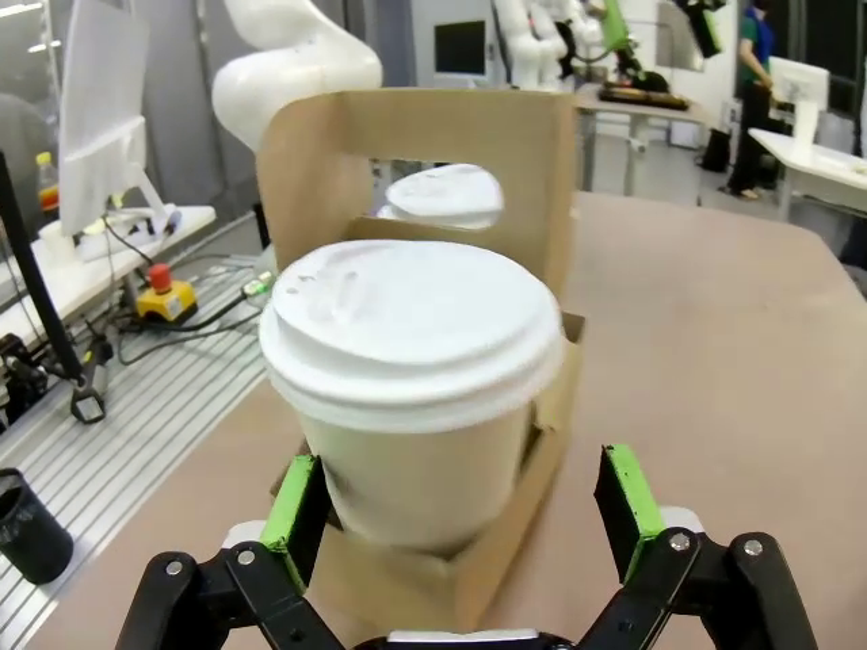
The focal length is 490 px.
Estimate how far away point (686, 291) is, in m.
0.476
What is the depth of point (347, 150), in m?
0.187
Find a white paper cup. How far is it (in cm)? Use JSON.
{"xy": [411, 351], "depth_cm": 11.1}
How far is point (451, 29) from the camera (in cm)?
264.5
